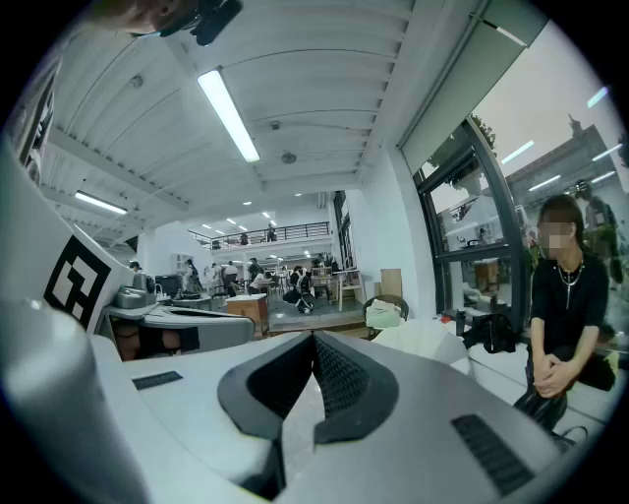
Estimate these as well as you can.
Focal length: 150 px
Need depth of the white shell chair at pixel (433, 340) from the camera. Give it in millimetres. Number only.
953
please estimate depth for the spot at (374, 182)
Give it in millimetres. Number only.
2134
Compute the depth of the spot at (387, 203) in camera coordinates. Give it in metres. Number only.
1.869
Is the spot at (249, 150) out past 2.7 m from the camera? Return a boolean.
false
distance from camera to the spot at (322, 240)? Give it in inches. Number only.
184.4
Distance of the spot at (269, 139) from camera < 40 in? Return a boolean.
false
